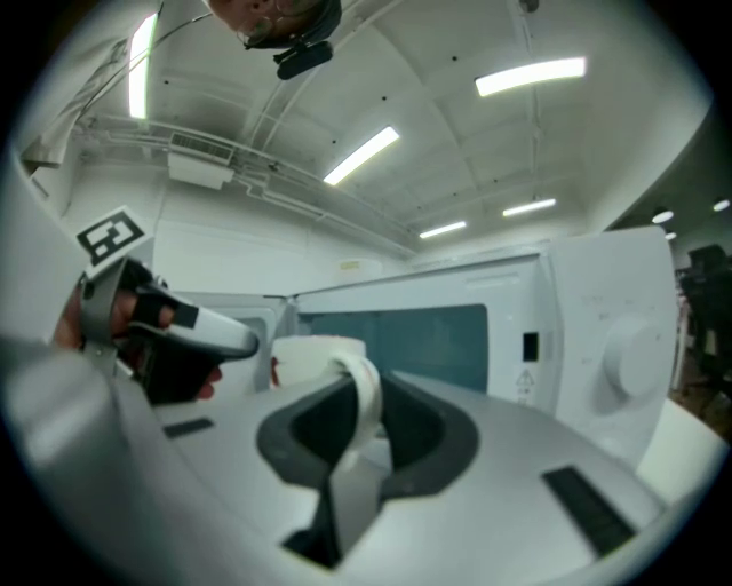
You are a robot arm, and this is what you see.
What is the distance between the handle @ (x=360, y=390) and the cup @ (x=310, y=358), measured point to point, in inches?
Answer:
The Euclidean distance from the handle @ (x=360, y=390) to the cup @ (x=310, y=358) measures 1.5 in.
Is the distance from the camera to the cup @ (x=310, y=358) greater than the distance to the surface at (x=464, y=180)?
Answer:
No.
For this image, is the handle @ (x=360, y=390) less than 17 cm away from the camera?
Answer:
Yes.
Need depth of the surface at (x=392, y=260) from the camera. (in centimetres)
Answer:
The surface at (x=392, y=260) appears at a camera distance of 534.2 cm.
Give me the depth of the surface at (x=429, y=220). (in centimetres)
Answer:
The surface at (x=429, y=220) has a depth from the camera of 493.2 cm.
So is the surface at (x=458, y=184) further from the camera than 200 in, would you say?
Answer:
No.
